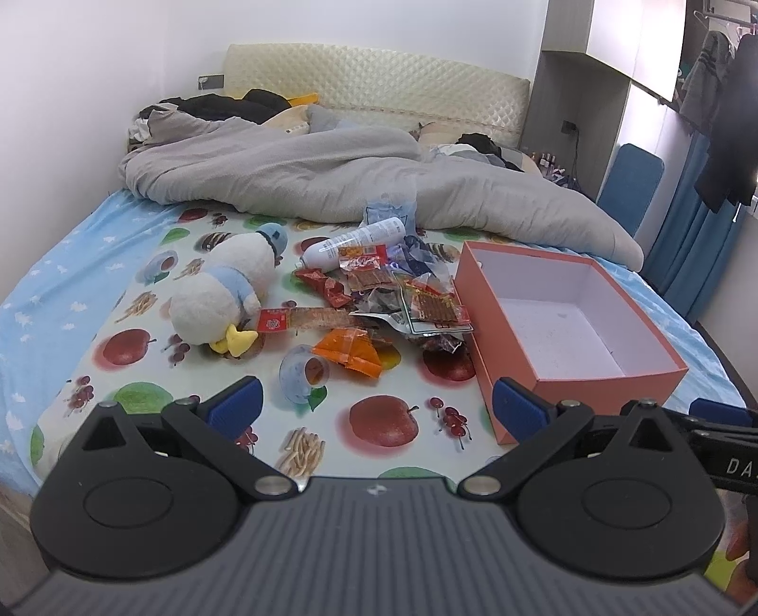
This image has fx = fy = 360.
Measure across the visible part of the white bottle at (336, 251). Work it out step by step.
Real size ≈ 22.8 cm
Opposite edges: (298, 266), (404, 227)
Size in the image = √((404 − 298)² + (266 − 227)²) = 113 px
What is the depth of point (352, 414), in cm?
42.3
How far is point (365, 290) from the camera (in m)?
0.59
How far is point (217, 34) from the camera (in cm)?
154.8
